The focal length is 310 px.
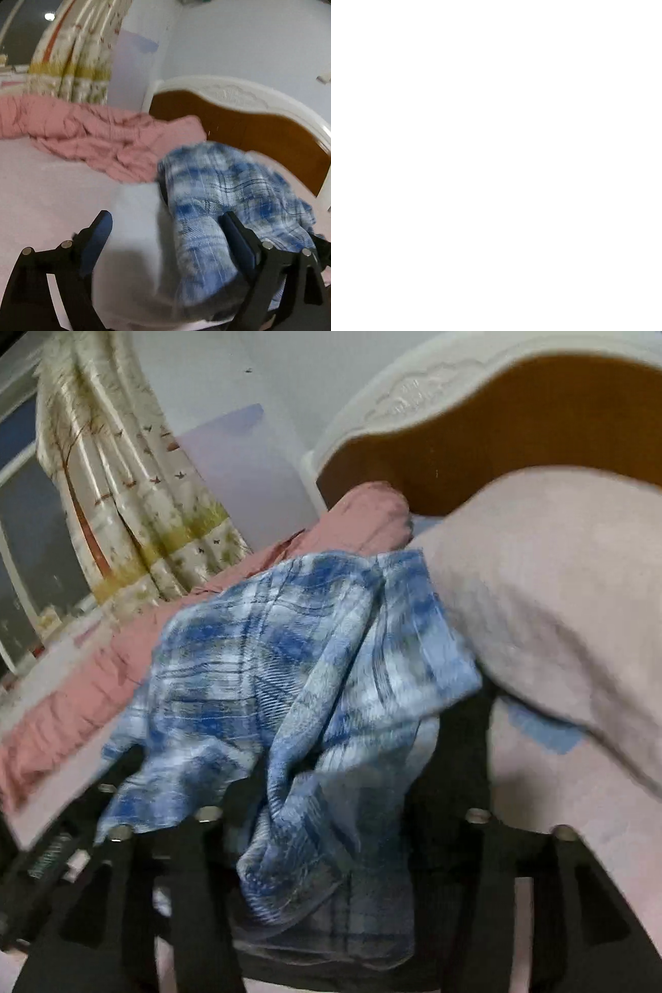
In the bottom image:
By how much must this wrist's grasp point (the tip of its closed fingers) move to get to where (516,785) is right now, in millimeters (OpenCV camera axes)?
(137, 54, 71)

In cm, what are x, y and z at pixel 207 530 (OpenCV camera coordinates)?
(-47.7, -50.4, 106.0)

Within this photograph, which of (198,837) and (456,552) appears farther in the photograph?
(456,552)

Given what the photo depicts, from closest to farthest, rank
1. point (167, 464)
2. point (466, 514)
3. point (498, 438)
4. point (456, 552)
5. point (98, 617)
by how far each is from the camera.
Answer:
point (456, 552)
point (466, 514)
point (498, 438)
point (167, 464)
point (98, 617)

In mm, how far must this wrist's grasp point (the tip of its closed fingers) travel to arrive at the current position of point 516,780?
165

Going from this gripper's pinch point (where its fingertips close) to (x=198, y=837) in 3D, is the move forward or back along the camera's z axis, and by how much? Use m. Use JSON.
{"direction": "back", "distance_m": 0.063}

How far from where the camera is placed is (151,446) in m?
0.827

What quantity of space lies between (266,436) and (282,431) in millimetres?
79

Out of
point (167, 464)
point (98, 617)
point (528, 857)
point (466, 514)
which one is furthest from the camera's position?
point (98, 617)

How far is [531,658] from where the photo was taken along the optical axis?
0.694 ft

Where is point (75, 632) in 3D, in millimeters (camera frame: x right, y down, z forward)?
(-1068, -136, 980)

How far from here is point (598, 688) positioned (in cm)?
16.1

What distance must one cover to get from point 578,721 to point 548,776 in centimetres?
5.0

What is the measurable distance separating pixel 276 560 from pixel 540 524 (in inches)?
24.72

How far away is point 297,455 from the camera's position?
46.40 inches

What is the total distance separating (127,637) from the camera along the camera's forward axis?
32.53 inches

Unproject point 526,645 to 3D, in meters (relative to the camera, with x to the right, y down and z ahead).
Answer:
(0.154, -0.015, 0.212)

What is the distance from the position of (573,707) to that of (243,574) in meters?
0.719

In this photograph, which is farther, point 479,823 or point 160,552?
point 160,552

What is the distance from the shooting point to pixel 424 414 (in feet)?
1.832

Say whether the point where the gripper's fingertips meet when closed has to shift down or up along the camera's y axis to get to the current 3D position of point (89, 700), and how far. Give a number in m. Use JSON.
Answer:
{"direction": "down", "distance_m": 0.075}

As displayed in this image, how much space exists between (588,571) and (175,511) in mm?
1171

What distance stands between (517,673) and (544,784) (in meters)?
0.094

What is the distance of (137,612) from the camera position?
3.258 ft

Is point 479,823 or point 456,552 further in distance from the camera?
point 456,552

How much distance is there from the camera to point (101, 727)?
2.639 feet

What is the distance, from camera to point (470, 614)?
254mm
